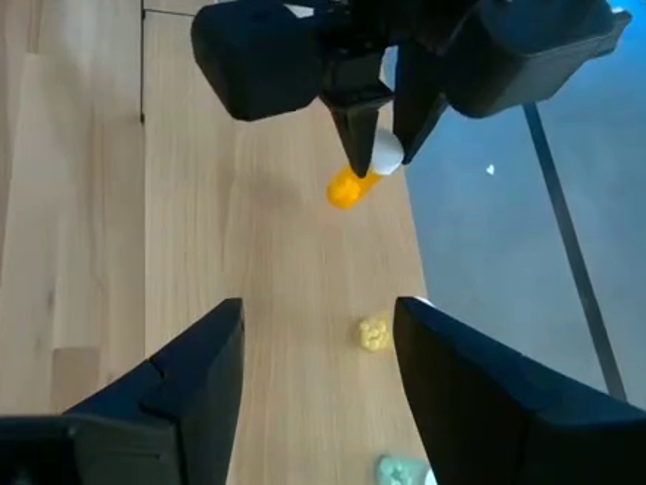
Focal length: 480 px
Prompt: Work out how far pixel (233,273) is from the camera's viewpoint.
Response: 30.5 cm.

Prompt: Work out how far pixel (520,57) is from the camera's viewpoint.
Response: 17.0 cm.

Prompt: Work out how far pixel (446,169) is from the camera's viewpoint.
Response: 176.4 cm.

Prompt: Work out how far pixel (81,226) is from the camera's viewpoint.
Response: 41.8 cm.

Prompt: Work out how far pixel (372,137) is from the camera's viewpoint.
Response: 26.7 cm.

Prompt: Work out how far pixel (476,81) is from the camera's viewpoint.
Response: 18.3 cm.

